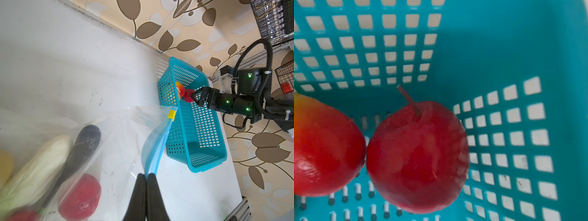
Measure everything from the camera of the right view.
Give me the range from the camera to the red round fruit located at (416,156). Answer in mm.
121 millimetres
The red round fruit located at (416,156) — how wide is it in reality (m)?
0.057 metres
